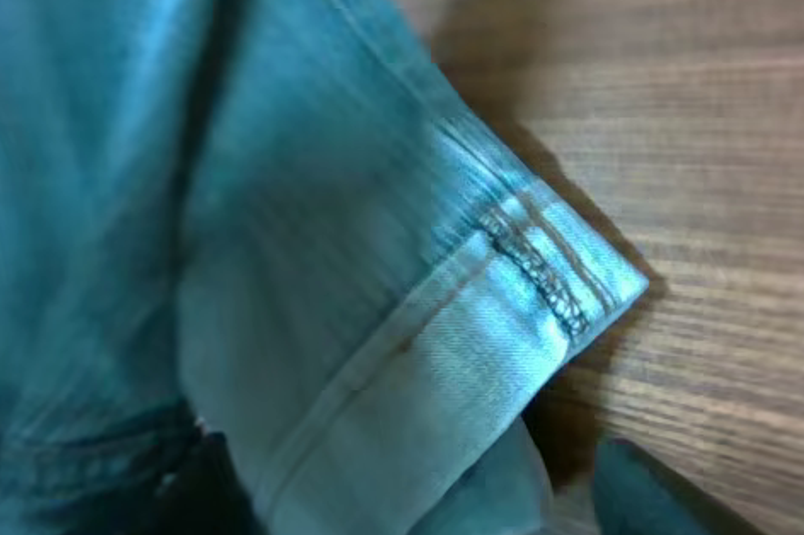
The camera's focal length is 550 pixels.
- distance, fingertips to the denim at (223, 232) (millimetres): 109
